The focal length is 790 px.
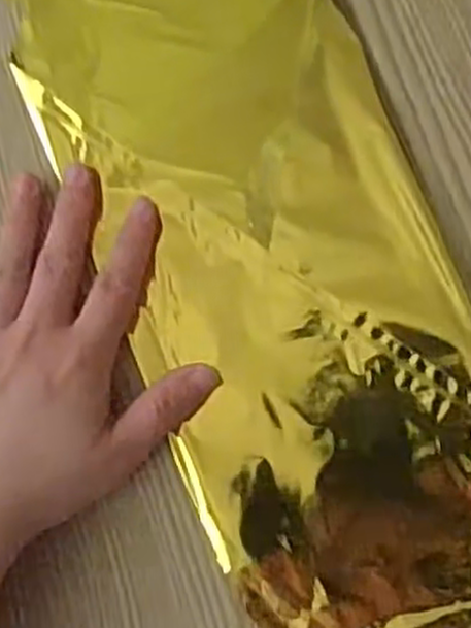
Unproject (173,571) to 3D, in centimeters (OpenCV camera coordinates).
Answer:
(-2.6, 10.7, 32.1)

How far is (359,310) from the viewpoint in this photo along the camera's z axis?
0.327 m

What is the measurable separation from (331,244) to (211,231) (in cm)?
5.1

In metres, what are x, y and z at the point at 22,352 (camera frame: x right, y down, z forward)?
(-0.085, 0.015, 0.313)

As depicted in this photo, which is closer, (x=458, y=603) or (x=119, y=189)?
(x=458, y=603)

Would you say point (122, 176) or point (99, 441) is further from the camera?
point (122, 176)

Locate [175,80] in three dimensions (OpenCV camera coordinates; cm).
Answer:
(-2.6, -10.0, 34.7)

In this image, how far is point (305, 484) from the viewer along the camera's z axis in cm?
32.3

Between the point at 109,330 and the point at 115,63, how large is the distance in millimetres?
119

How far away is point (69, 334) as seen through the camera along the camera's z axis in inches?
12.41

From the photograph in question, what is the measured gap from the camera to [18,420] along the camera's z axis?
0.300 meters

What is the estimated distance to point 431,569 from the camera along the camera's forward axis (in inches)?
12.22

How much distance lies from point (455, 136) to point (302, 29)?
79 mm

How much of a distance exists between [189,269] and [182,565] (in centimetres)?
12.3

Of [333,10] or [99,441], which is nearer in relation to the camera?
[99,441]

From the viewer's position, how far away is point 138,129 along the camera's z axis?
34.4 centimetres

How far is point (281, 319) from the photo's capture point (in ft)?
1.085

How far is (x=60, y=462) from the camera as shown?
29.6 centimetres

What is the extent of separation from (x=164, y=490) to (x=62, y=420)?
5.4 centimetres

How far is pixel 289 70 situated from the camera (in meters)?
0.342

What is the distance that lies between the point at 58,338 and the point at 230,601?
0.128 metres
